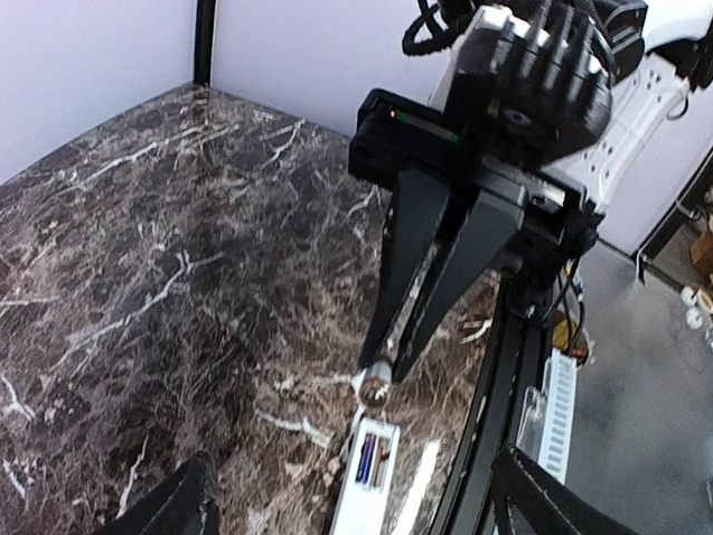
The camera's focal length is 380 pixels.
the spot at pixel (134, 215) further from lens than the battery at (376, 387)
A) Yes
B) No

A) Yes

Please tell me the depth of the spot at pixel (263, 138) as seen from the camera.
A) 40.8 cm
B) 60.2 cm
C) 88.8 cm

B) 60.2 cm

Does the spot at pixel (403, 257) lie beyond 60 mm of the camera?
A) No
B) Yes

B) Yes

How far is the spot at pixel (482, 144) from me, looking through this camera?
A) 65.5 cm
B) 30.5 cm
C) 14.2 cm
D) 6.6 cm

C) 14.2 cm

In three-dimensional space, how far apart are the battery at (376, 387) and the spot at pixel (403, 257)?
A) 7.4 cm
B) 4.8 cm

B) 4.8 cm

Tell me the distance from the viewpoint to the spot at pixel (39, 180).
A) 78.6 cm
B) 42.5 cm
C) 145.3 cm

B) 42.5 cm

